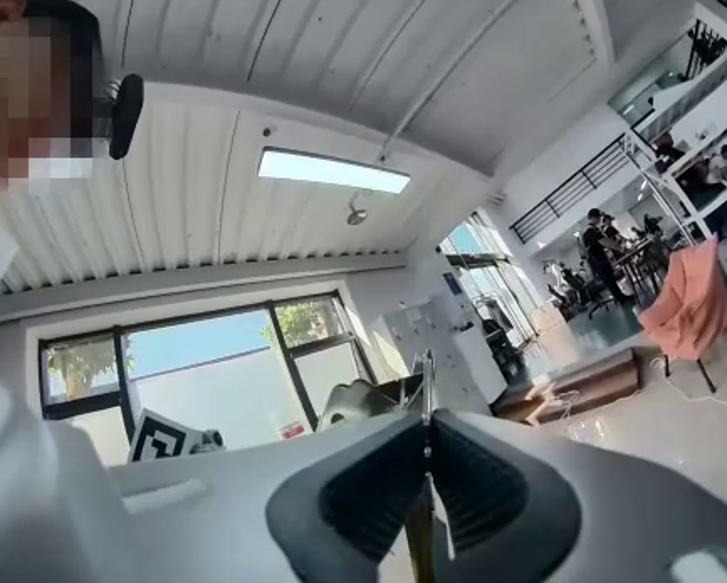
From where this photo was taken, how far away is the point at (371, 318), in centimetres? Round it.
=> The camera is 318 cm from the point at (371, 318).
How far off is the point at (512, 167) from whoever took this picture, in centimetres? Round it.
=> I'd say 241 cm.
Say the depth of the point at (229, 239). Measure in centimetres. Round it.
=> 230 cm, roughly.
What's the distance to the point at (472, 143) from the camera position, in centimetres? Round it.
=> That's 217 cm.
Q: distance between the point at (229, 239) and the point at (497, 303), in centimetres? Round it.
=> 424 cm or so.
Say the depth of the point at (356, 205). Measure in centimetres. Round it.
=> 255 cm from the camera.
Give me the range from the camera to the point at (497, 303). Measure in centimetres. Round it.
=> Around 422 cm.
